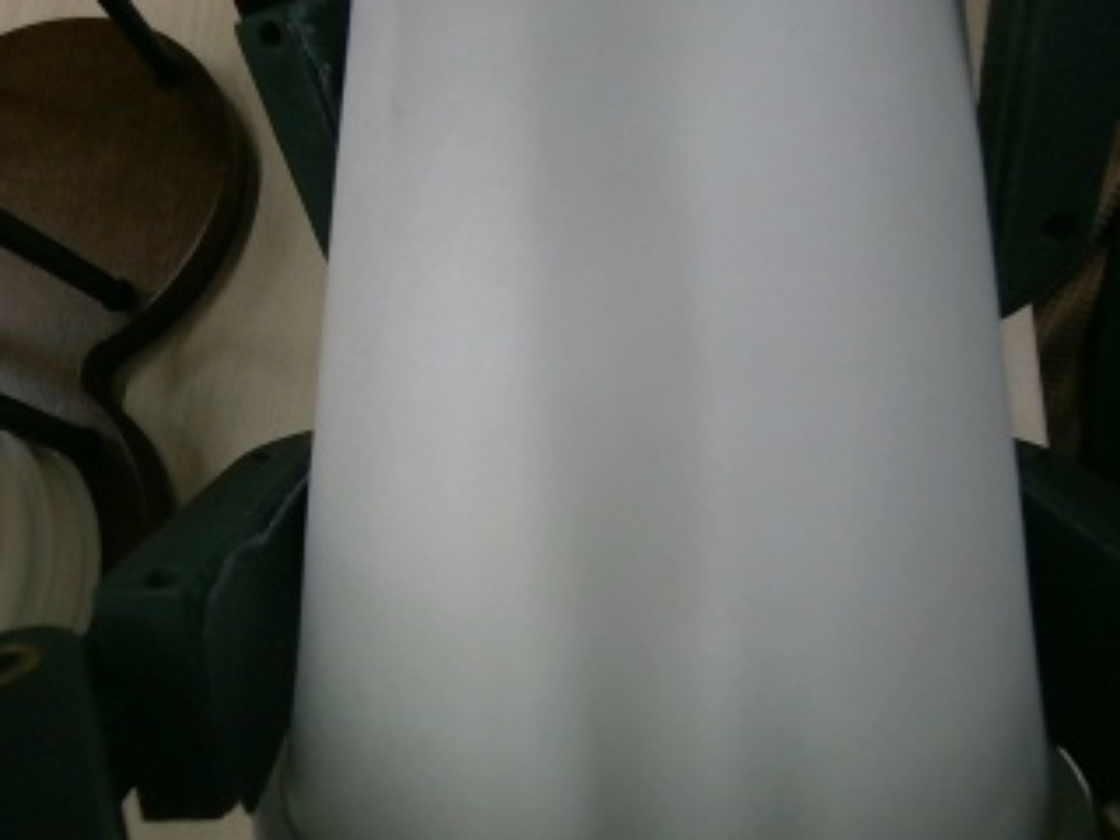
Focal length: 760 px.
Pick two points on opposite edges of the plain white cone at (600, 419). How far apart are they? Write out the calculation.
Physical size ~ 5.9 cm
Endpoints: (316, 419), (1006, 419)
Size in pixels = 1006 - 316 = 690 px
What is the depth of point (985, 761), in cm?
5.7
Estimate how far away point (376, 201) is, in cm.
6.3
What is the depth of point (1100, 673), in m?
0.062
